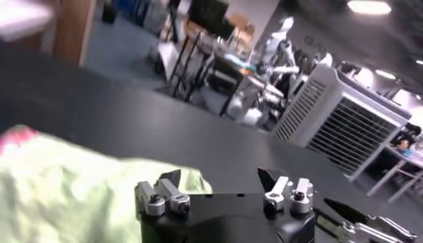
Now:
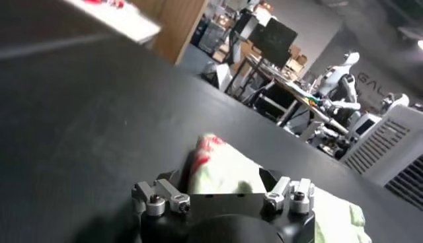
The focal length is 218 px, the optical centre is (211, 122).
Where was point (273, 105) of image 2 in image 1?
[222, 79]
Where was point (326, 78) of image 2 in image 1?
[266, 46]
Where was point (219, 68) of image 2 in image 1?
[162, 49]
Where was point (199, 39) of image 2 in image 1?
[143, 19]
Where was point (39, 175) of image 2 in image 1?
out of view
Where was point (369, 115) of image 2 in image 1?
[302, 77]
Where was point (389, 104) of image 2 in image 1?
[316, 64]
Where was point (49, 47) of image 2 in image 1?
out of view
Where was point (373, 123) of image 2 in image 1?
[303, 84]
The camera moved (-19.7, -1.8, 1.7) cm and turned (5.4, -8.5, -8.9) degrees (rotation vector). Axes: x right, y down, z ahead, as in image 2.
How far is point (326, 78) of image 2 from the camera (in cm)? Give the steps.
In image 1: (266, 46)
Lens distortion: small
Without the rotation = (266, 46) rotated by (-5.4, 8.5, 8.9) degrees = (310, 77)
Disparity in x = 310 - 326 = -16 px
Pixels from centre = 310 - 211 = 99 px
Depth = (focal length * move right - pixels from centre * move ahead) / disparity = (218 * (-19.7) - 99 * 1.7) / (-16) = (-4294.6 - 168.3) / (-16) = -4462.9 / (-16) = 278.9 cm
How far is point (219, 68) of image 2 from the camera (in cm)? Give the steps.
In image 1: (162, 49)
Lens distortion: small
Without the rotation = (162, 49) rotated by (-5.4, 8.5, 8.9) degrees = (206, 68)
Disparity in x = 206 - 219 = -13 px
Pixels from centre = 206 - 211 = -5 px
Depth = (focal length * move right - pixels from centre * move ahead) / disparity = (218 * (-19.7) - (-5) * 1.7) / (-13) = (-4294.6 - (-8.5)) / (-13) = -4286.1 / (-13) = 329.7 cm
